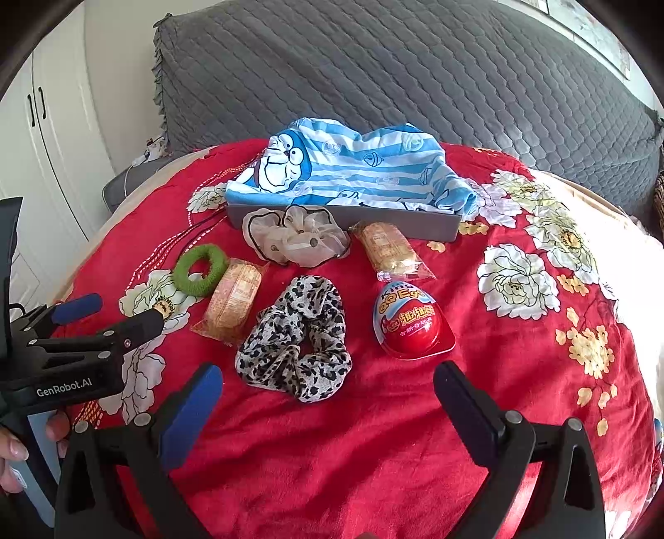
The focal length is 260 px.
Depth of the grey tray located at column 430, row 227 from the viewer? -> 26.9cm.
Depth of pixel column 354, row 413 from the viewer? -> 15.8cm.
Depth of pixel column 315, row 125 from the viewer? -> 40.2cm.
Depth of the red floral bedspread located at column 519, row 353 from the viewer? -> 16.4cm.
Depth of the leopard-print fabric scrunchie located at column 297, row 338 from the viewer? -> 18.9cm.
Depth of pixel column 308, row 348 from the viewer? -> 20.2cm.
